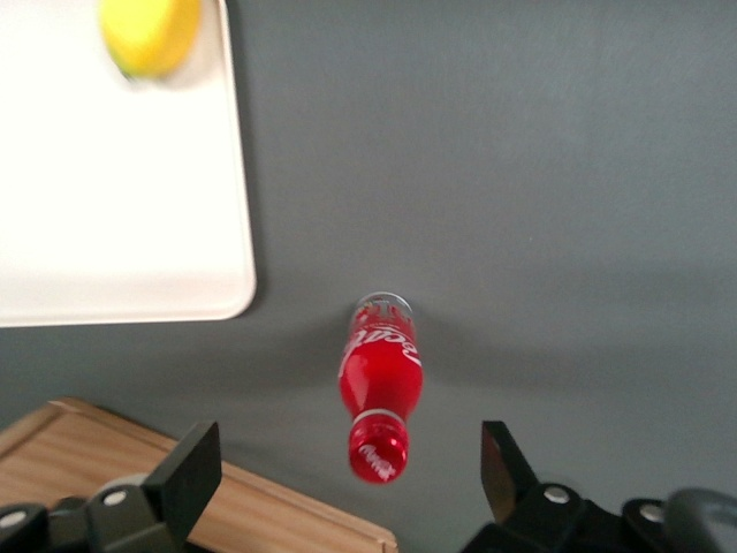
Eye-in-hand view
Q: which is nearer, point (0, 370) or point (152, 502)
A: point (152, 502)
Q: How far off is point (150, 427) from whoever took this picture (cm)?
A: 39.6
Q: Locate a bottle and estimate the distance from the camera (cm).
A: (380, 386), 23.5 centimetres
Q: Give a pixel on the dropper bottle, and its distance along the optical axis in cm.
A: Not in frame
